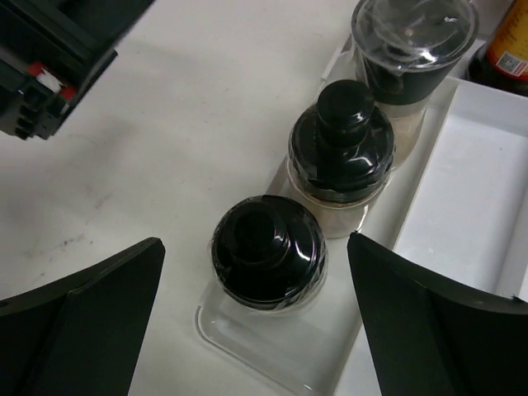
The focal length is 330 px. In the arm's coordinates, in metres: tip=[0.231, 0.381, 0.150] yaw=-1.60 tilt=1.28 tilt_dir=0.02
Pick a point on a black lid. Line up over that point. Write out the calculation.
Black lid: at (268, 251)
Spot straight below the gripper: (255, 244)
Gap right in the image ≈ 0.005 m
Gap up in the image ≈ -0.003 m
Image right, in the arm's axes = (cos(yaw), sin(yaw)) = (cos(-1.60), sin(-1.60)) = (-0.029, -1.000)
Image up, in the arm's axes = (-sin(yaw), cos(yaw)) = (1.000, -0.029)
Move = gap right × image right + gap up × image up = 0.005 × (-0.029, -1.000) + (-0.003) × (1.000, -0.029) = (-0.003, -0.005) m
Goal = tip + move = (0.231, 0.381) + (-0.003, -0.005) = (0.228, 0.376) m
Distance to move = √((-0.003)² + (-0.005)²) = 0.006 m
Lined up before moving (within 0.02 m)? 0.006 < 0.02, so yes
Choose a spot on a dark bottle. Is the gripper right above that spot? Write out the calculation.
Dark bottle: at (499, 65)
Spot straight below the gripper: (255, 244)
Gap right in the image ≈ 0.178 m
Gap up in the image ≈ 0.151 m
Image right, in the arm's axes = (cos(yaw), sin(yaw)) = (cos(-1.60), sin(-1.60)) = (-0.029, -1.000)
Image up, in the arm's axes = (-sin(yaw), cos(yaw)) = (1.000, -0.029)
Move = gap right × image right + gap up × image up = 0.178 × (-0.029, -1.000) + 0.151 × (1.000, -0.029) = (0.146, -0.182) m
Goal = tip + move = (0.231, 0.381) + (0.146, -0.182) = (0.377, 0.199) m
Distance to move = √(0.146² + (-0.182)²) = 0.233 m
Lined up (within 0.02 m)? 0.233 ≥ 0.02, so no
